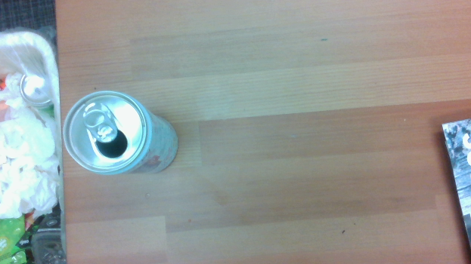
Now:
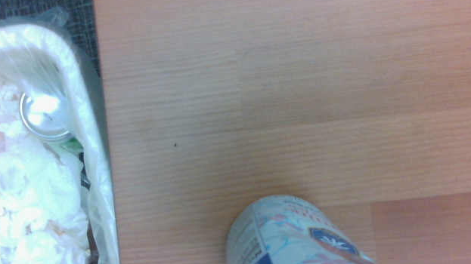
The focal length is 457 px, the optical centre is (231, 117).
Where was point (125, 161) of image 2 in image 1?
[68, 96]
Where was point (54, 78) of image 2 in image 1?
[41, 64]
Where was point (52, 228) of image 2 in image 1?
[37, 169]
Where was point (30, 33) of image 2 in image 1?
[27, 36]
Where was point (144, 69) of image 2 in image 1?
[80, 48]
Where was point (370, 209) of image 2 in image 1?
[197, 124]
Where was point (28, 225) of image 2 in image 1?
[21, 168]
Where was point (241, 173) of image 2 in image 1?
hidden
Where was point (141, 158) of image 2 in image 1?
[76, 95]
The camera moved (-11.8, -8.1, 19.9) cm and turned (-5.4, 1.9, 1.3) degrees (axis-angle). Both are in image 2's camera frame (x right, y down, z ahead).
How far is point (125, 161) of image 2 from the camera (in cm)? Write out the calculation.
Same point in image 1: (68, 96)
Lens distortion: small
Without the rotation = (68, 96) rotated by (5.4, -1.9, -1.3) degrees = (48, 56)
Parallax in y = 56 - 161 = -105 px
Pixels from centre = 56 - 117 = -61 px
Depth = (focal length * move down - pixels from centre * move ahead) / parallax = (457 * (-8.1) - (-61) * 19.9) / (-105) = (-3701.7 - (-1213.9)) / (-105) = -2487.8 / (-105) = 23.7 cm
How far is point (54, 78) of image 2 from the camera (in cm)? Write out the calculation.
Same point in image 1: (41, 64)
Lens distortion: small
Without the rotation = (41, 64) rotated by (5.4, -1.9, -1.3) degrees = (18, 23)
Parallax in y = 23 - 78 = -55 px
Pixels from centre = 23 - 117 = -94 px
Depth = (focal length * move down - pixels from centre * move ahead) / parallax = (457 * (-8.1) - (-94) * 19.9) / (-55) = (-3701.7 - (-1870.6)) / (-55) = -1831.1 / (-55) = 33.3 cm
